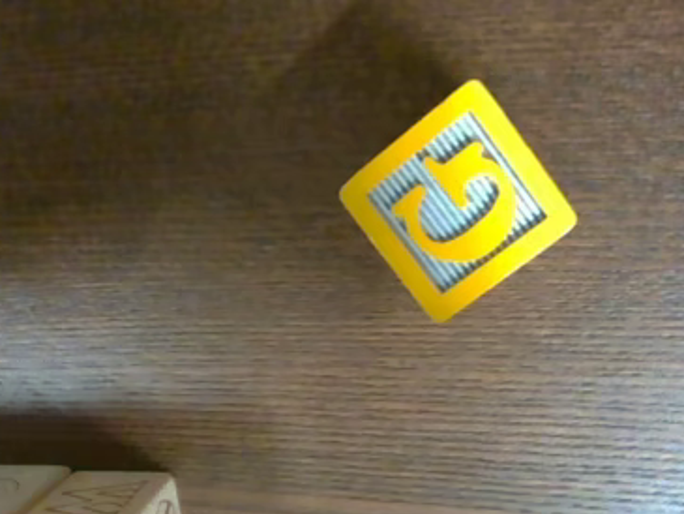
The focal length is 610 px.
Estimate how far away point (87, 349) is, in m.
0.159
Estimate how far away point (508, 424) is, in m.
0.148
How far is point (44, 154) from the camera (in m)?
0.145
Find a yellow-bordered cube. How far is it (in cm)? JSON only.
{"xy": [456, 203], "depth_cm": 10.5}
